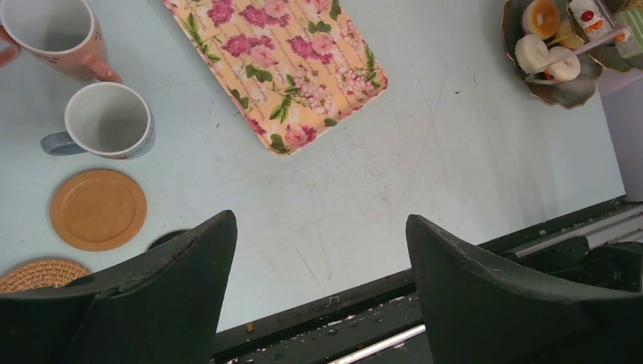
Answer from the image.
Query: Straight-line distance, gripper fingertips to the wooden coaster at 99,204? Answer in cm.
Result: 31.7
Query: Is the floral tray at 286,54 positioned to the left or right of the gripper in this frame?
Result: left
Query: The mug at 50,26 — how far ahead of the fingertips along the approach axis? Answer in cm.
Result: 23.5
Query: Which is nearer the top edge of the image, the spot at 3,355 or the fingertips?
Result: the fingertips
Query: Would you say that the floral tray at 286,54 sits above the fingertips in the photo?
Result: yes
